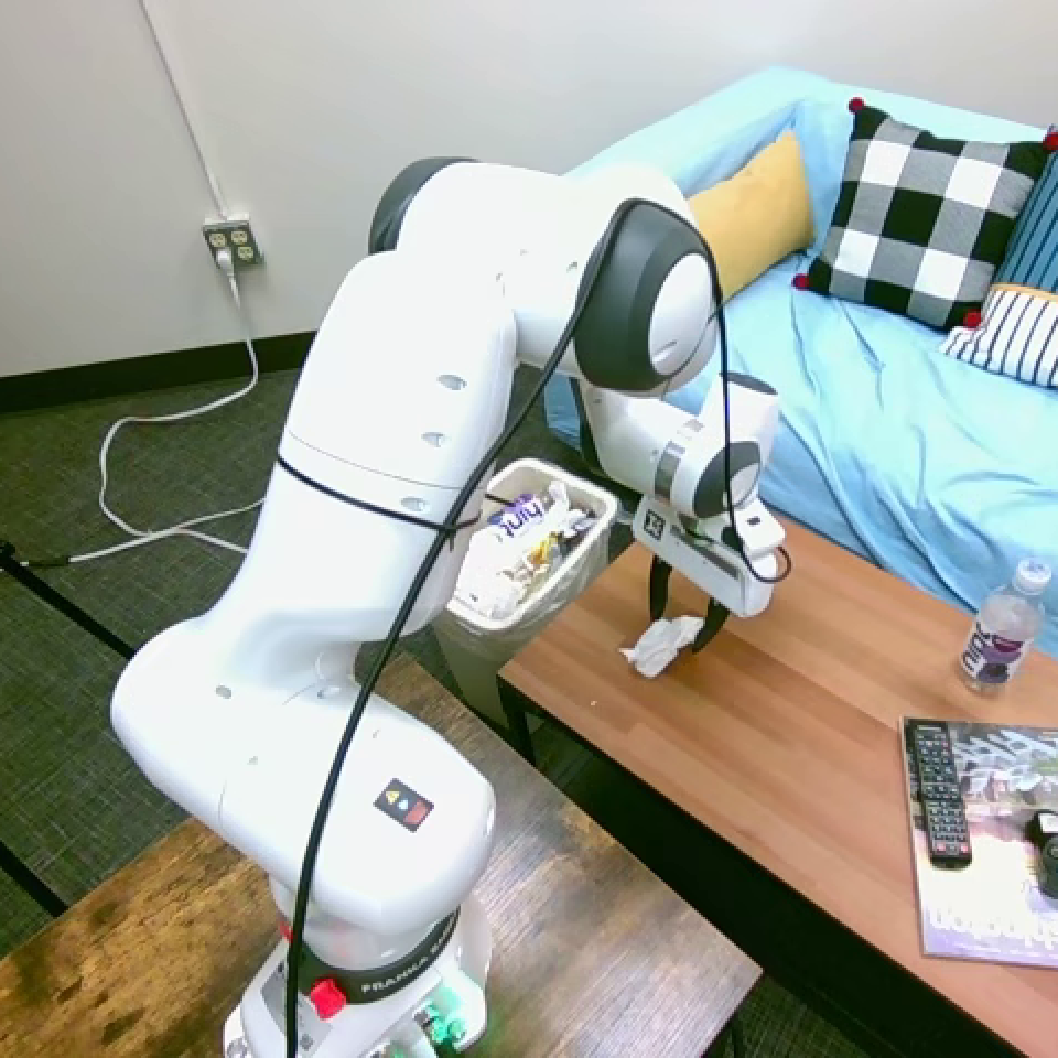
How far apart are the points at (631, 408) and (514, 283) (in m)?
0.41
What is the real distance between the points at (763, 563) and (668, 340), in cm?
52.5
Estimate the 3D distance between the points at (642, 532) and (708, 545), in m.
0.11
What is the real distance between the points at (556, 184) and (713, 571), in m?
0.58
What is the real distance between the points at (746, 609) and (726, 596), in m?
0.03
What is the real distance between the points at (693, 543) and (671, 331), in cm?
56.7
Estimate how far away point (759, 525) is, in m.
0.96
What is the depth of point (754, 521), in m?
0.96
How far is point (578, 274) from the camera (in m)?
0.46
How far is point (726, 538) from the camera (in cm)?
95.0
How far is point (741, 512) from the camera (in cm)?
96.0
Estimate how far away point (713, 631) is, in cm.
103.9
